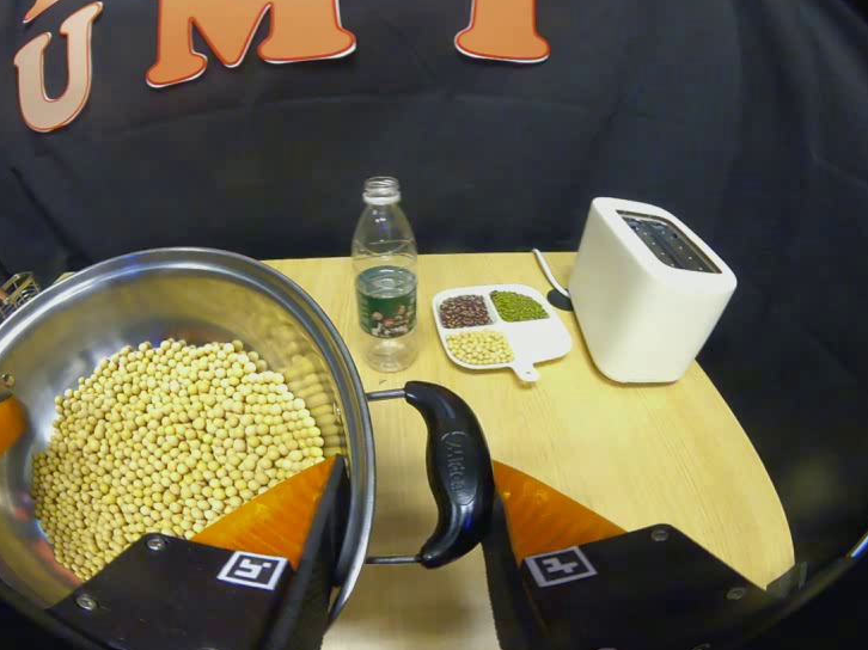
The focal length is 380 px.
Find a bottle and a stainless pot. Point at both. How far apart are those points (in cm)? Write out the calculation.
Bottle: at (384, 252), depth ≈ 32.7 cm
Stainless pot: at (193, 294), depth ≈ 21.2 cm
Gap in the image plane ≈ 12.1 cm
Depth gap = 32.7 − 21.2 = 11.5 cm
Distance = √(gap in the image plane² + depth gap²) = √(12.1² + 11.5²) = 16.7 cm
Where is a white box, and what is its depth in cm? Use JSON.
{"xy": [651, 304], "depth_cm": 30.6}
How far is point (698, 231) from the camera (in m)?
0.619
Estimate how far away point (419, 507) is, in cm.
26.9
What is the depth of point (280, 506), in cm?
9.6
